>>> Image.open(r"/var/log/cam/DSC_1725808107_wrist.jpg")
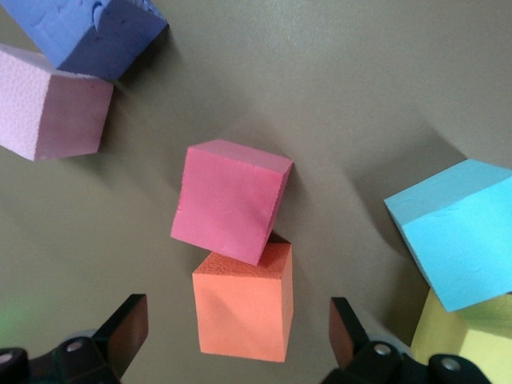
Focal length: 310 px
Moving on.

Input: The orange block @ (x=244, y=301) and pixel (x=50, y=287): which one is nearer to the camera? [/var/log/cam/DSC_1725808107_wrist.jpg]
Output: The orange block @ (x=244, y=301).
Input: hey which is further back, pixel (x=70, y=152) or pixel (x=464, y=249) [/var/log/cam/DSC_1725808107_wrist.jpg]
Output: Pixel (x=70, y=152).
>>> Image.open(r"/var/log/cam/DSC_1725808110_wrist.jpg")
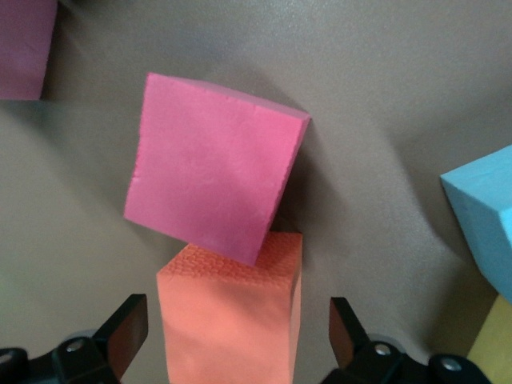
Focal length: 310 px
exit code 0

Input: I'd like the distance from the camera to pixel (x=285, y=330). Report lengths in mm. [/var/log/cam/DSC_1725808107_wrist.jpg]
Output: ~212 millimetres.
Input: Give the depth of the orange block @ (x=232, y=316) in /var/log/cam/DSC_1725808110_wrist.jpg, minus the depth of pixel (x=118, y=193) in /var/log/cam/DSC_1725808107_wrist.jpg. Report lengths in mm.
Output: -139 millimetres.
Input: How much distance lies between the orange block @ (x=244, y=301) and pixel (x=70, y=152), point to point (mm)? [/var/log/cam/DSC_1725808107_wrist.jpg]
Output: ~170 millimetres.
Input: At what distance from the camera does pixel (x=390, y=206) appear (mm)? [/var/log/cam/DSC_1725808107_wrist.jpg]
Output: ~204 millimetres.
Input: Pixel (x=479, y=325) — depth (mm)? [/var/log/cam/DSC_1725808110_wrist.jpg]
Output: ~172 millimetres.
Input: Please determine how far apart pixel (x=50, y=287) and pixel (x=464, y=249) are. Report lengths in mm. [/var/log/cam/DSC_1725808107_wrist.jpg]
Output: ~358 millimetres.
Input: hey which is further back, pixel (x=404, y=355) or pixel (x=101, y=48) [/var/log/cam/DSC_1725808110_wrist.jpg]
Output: Pixel (x=101, y=48).
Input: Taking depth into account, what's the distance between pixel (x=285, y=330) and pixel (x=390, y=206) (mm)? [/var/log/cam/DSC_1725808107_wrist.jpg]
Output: ~109 millimetres.
